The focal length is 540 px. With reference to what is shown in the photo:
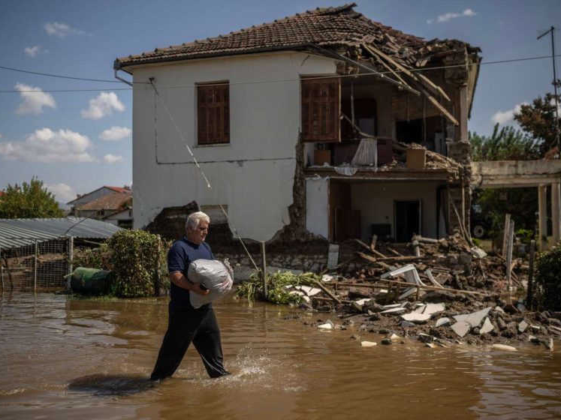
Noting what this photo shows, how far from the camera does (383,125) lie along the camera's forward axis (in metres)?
21.8

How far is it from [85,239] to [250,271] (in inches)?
290

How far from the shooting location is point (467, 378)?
6.65 metres

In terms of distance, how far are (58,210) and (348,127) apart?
128ft

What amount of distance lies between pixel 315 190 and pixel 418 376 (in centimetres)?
1169

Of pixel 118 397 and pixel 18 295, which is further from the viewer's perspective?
pixel 18 295

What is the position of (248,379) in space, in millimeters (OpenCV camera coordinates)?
(-373, 2009, 6324)

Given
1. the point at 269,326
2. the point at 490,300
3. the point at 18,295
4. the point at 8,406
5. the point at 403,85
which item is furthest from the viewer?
the point at 403,85

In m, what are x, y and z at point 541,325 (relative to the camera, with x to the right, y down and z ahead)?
(4.82, 2.13, 10.03)

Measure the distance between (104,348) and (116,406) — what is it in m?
3.05

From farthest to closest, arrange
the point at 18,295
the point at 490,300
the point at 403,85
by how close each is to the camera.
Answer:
the point at 403,85
the point at 18,295
the point at 490,300

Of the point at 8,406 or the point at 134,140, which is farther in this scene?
the point at 134,140

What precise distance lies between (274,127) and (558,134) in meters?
13.2

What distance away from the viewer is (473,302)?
1179 centimetres

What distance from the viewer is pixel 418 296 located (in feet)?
40.5

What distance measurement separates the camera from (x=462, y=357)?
7924 millimetres

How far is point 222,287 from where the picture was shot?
222 inches

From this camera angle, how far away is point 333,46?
17551mm

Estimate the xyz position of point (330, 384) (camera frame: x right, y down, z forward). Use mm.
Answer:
(590, 2050, 6310)

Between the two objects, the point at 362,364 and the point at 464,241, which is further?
the point at 464,241

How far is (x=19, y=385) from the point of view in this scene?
238 inches

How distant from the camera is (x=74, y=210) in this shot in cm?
6091

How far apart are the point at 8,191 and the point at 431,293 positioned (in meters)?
45.2
